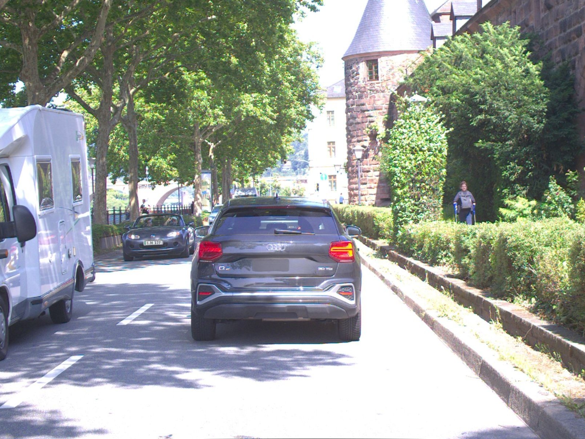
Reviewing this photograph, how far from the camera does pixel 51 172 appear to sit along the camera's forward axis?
44.6 feet

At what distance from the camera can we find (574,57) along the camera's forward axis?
37.9 metres

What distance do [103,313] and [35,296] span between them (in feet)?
13.1

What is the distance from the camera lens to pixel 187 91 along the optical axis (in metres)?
72.9

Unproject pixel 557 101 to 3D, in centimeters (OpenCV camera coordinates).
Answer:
(740, -327, 3493)

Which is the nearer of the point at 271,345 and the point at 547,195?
the point at 271,345

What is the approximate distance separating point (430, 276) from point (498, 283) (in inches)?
202

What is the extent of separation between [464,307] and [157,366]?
526cm

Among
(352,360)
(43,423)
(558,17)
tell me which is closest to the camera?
(43,423)

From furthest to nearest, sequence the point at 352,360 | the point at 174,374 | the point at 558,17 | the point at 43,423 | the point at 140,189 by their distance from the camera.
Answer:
the point at 140,189 → the point at 558,17 → the point at 352,360 → the point at 174,374 → the point at 43,423

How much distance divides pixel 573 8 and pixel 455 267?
20.3 meters

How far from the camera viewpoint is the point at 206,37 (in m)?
64.2

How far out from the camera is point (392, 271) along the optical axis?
2295 cm

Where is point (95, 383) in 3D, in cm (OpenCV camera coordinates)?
(-162, 133, 1031)

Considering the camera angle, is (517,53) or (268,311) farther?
(517,53)

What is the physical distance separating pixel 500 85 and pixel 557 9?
17.1ft

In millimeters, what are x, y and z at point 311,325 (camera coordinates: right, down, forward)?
(188, 1047, 12486)

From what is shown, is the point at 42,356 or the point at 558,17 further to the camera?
the point at 558,17

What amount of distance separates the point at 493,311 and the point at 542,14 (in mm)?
30505

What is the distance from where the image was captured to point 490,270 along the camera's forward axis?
51.1 feet

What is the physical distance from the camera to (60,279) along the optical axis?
13.8 meters

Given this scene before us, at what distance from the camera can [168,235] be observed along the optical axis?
3315 cm

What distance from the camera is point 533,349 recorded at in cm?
1110
